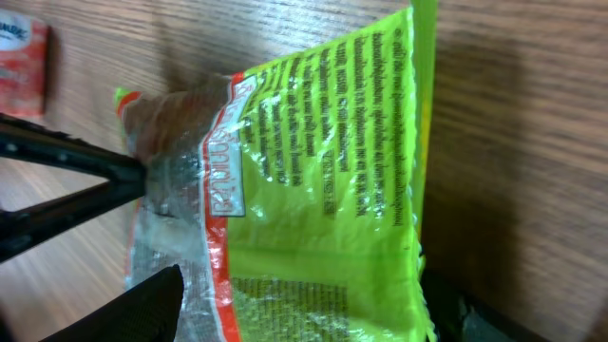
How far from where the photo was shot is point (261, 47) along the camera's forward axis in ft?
0.41

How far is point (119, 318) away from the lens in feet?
0.21

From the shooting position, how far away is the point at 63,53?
224 mm

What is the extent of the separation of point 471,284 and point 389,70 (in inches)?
2.63

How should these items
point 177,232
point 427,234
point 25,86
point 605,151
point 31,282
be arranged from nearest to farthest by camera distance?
1. point 605,151
2. point 427,234
3. point 177,232
4. point 25,86
5. point 31,282

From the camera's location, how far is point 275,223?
0.312 feet

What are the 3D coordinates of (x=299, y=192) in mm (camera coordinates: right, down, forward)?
(0, 7, 91)

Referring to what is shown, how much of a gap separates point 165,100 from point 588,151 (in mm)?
144

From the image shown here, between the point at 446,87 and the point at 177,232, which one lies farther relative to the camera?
the point at 177,232

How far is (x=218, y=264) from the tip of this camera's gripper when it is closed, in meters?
0.03

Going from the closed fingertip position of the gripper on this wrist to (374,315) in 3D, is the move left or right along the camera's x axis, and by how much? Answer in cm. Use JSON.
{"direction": "right", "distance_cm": 2.1}

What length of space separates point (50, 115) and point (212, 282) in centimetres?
23.1

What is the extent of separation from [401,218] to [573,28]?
62 mm

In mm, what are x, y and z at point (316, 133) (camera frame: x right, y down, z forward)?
(4, -10, 87)

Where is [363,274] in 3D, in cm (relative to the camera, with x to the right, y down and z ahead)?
(1.7, 2.9, 8.5)

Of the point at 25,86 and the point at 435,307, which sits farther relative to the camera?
the point at 25,86

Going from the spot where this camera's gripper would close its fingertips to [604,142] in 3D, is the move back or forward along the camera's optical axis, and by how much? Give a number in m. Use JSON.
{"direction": "back", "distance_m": 0.022}

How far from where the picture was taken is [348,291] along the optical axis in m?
0.09

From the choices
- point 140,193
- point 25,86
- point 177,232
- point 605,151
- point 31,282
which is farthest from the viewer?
point 31,282

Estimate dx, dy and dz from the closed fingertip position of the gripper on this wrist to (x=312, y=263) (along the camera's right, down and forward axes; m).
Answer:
(0.003, -0.007, -0.003)

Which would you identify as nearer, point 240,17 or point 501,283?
point 501,283

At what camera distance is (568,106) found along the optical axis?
7.6 centimetres

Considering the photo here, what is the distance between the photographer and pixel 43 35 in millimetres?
229

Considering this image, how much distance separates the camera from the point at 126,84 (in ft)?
0.59

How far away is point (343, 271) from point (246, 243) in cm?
3.3

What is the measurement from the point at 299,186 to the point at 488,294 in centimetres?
6.3

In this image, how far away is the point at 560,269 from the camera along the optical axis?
0.260 feet
